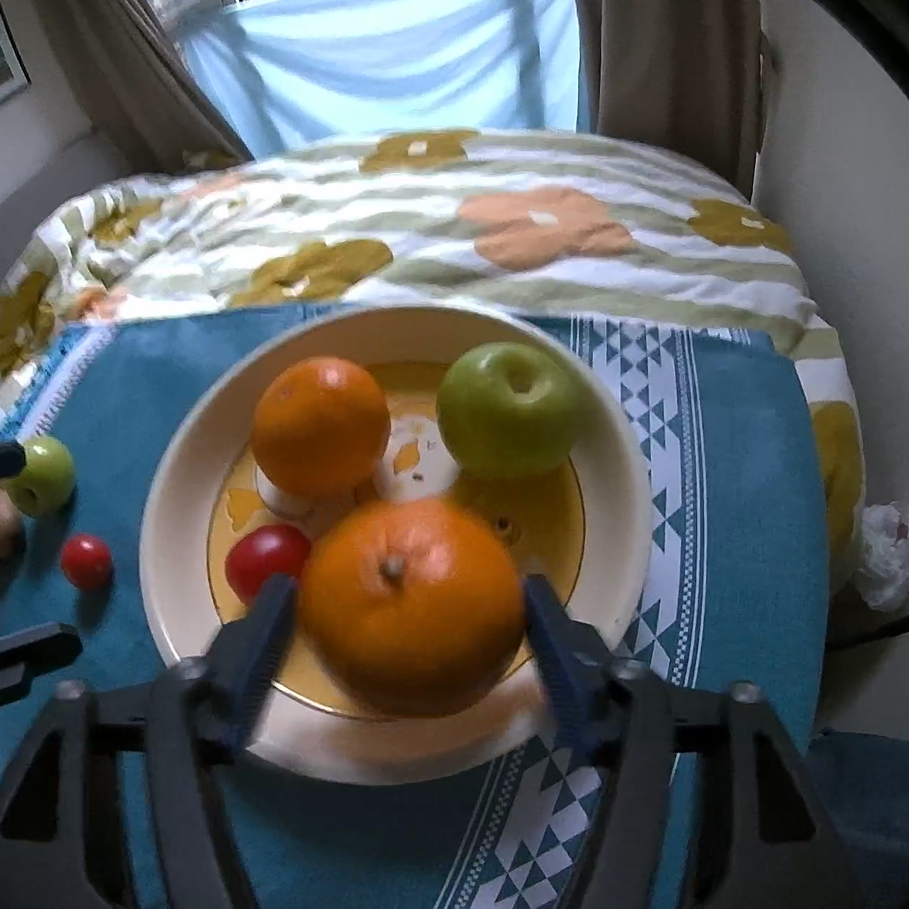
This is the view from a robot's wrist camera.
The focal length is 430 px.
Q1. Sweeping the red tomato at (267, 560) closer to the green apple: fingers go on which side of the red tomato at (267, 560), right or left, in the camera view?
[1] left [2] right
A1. 1

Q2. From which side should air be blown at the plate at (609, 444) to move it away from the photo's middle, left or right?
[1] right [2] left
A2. 2

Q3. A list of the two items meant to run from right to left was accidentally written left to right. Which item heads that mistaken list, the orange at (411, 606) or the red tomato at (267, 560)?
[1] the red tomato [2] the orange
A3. 1

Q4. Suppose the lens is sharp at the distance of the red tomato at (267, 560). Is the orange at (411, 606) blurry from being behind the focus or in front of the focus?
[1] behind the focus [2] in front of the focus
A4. 2

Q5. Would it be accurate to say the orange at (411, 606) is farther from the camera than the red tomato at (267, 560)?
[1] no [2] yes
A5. 1

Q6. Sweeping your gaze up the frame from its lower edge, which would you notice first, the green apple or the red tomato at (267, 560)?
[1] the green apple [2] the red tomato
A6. 2

